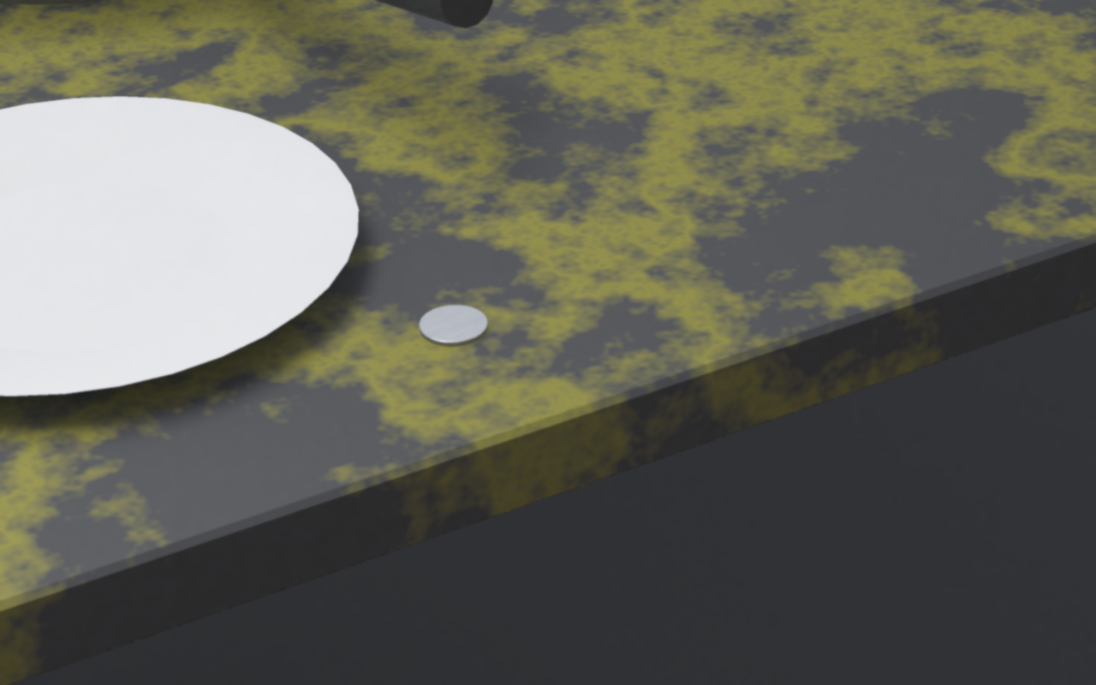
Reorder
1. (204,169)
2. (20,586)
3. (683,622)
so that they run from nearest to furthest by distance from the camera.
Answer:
(20,586)
(204,169)
(683,622)

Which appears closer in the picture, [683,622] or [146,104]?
[146,104]

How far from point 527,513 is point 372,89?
1302 mm

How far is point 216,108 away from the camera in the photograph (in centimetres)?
102.9

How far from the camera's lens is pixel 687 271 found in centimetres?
95.8

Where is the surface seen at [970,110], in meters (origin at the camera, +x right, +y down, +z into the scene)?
(0.151, -0.083, 1.044)

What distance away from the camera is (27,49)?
1.105 m

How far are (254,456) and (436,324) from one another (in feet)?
0.282

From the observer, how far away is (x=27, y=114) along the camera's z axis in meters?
1.031

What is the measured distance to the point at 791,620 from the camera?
2.226 meters

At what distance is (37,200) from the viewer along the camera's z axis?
1.000 m

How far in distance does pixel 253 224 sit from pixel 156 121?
0.244 ft

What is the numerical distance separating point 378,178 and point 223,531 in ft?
0.673

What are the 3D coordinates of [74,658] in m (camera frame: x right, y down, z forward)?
(-0.136, 0.091, 0.840)

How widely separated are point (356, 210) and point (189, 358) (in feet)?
0.323

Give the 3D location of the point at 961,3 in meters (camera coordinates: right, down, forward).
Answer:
(0.158, -0.129, 1.115)

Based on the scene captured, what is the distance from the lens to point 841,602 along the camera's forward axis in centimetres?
224.2

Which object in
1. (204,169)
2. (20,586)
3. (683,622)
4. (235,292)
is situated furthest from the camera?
(683,622)

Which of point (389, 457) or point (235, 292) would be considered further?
point (235, 292)

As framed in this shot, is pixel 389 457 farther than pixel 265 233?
No

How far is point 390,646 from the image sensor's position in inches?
87.12

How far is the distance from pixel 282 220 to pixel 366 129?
84 mm

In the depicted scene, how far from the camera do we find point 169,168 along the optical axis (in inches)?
39.76
